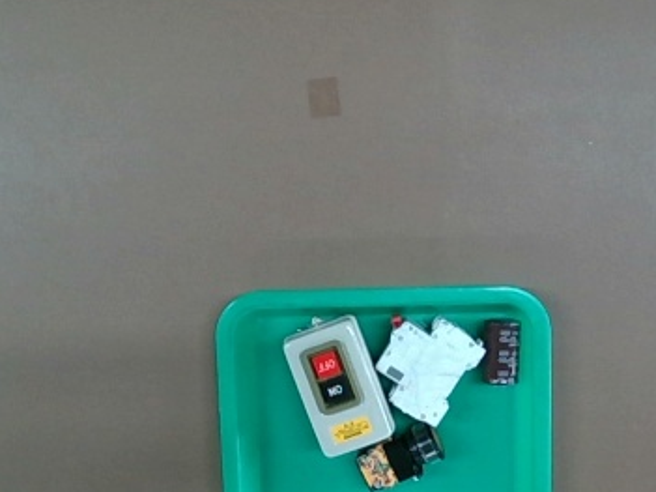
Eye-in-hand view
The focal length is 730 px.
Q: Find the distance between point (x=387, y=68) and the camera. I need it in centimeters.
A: 58.4 cm.
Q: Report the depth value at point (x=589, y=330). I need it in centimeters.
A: 57.8 cm.
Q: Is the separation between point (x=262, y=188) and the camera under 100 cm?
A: Yep.
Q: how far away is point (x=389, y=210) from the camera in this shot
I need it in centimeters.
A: 58.8 cm.
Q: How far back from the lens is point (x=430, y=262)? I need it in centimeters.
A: 58.6 cm.
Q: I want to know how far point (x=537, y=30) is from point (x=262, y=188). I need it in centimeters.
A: 25.0 cm.
